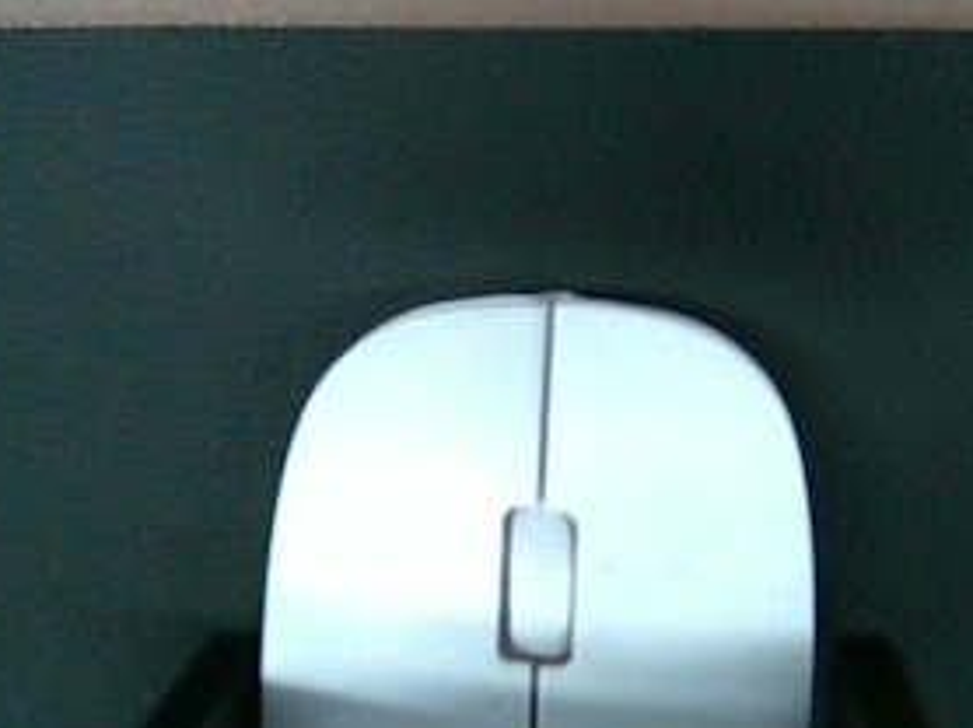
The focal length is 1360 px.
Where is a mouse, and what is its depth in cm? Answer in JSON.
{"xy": [540, 628], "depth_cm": 14.1}
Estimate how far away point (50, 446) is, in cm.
15.7
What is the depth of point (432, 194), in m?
0.152
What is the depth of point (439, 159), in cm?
15.1
